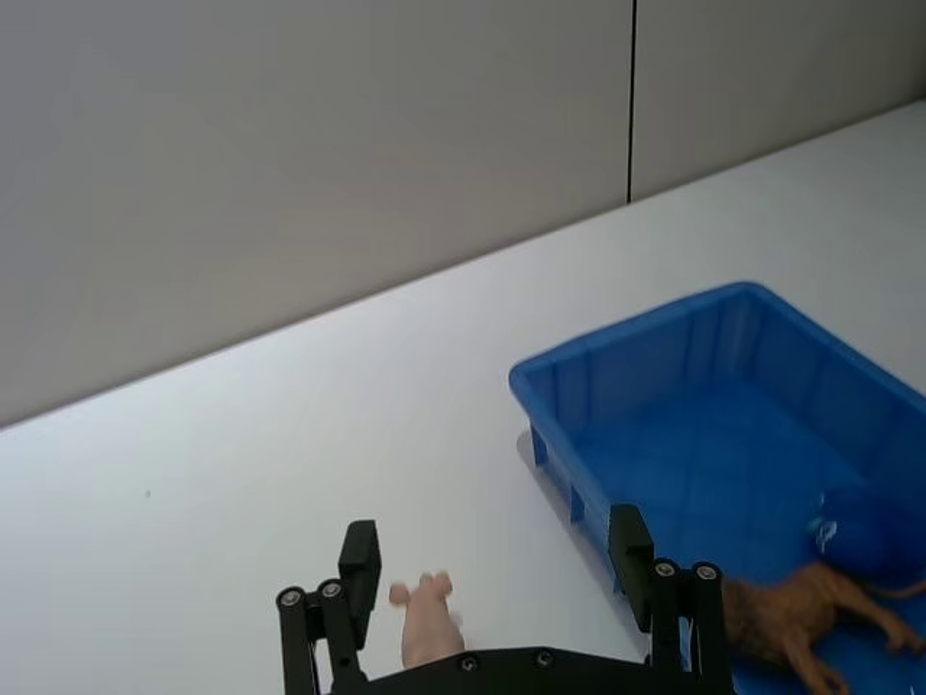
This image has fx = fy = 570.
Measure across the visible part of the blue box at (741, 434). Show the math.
Actual size ≈ 18.0 cm
Endpoints: (567, 500), (895, 378)
Size in the image = √((895 - 567)² + (500 - 378)²) = 350 px
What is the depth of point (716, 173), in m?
0.64
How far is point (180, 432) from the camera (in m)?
0.42
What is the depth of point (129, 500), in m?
0.38
